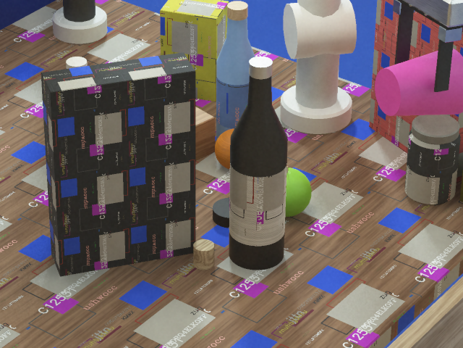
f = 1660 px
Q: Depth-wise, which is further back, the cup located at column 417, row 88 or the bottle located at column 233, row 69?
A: The bottle.
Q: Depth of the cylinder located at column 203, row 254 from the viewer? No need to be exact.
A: 2.2 meters.
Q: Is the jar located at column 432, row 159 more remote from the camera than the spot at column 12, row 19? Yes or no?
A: No.
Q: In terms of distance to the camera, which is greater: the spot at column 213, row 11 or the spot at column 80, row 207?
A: The spot at column 213, row 11.
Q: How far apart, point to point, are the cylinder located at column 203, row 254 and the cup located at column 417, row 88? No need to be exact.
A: 0.4 meters.
